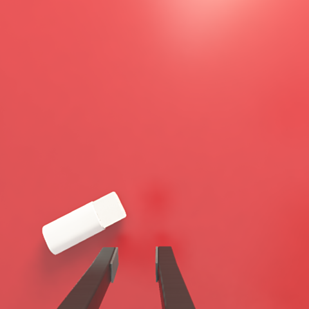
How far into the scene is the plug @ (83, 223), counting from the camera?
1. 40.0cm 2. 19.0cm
2.
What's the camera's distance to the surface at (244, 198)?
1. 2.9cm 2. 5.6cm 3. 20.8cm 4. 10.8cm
3.
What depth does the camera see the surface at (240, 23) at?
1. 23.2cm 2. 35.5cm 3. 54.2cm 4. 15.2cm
1.
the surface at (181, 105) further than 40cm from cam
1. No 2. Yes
1.
